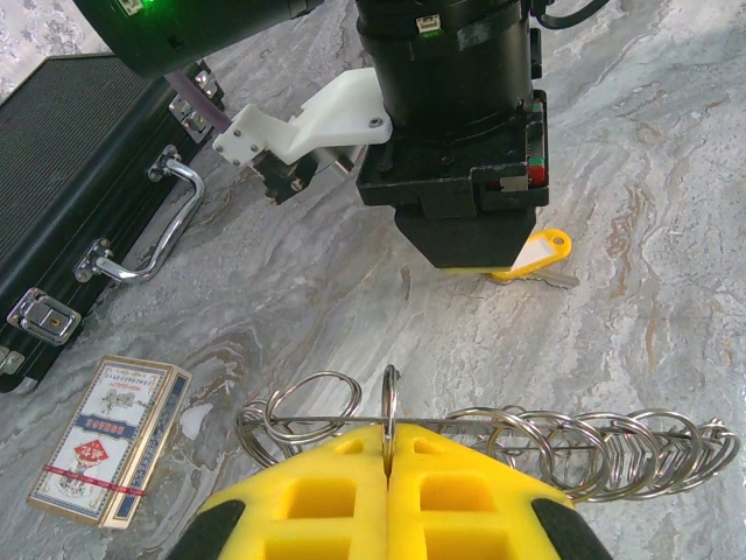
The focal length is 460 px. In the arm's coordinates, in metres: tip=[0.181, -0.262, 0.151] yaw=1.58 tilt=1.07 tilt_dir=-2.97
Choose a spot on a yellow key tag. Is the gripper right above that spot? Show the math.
Yellow key tag: at (534, 254)
Going straight down, the gripper lands at: (472, 528)
Offset right in the image: about 0.049 m
Offset up in the image: about 0.132 m
Image right, in the arm's axes = (cos(yaw), sin(yaw)) = (cos(1.58), sin(1.58)) = (-0.009, 1.000)
Image up, in the arm's axes = (-sin(yaw), cos(yaw)) = (-1.000, -0.009)
Move = offset right * image right + offset up * image up = 0.049 * (-0.009, 1.000) + 0.132 * (-1.000, -0.009) = (-0.132, 0.048) m
Goal = tip + move = (0.181, -0.262) + (-0.132, 0.048) = (0.049, -0.214) m
Length of the move = sqrt((-0.132)^2 + 0.048^2) = 0.140 m
Lined up (within 0.02 m)? 0.140 >= 0.02, so no
